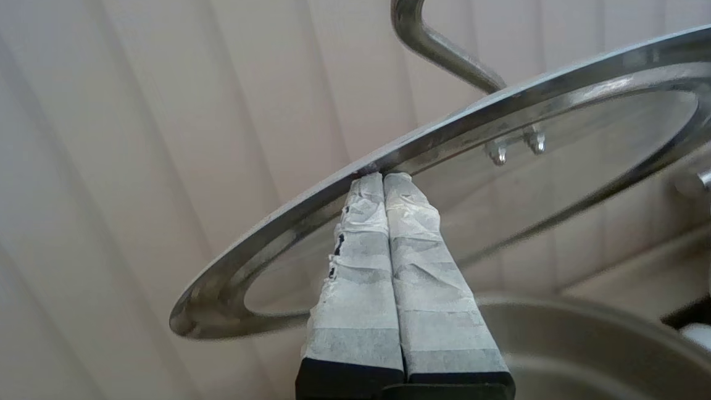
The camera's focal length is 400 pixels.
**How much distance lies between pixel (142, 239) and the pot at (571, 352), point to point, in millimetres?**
402mm.

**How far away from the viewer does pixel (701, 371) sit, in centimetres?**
27.6cm.

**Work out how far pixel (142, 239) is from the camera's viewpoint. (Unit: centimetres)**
35.0cm.

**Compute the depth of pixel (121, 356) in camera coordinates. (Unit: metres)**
0.380m.

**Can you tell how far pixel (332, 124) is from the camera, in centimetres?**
37.0cm.

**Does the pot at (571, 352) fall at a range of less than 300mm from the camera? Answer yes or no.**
No.

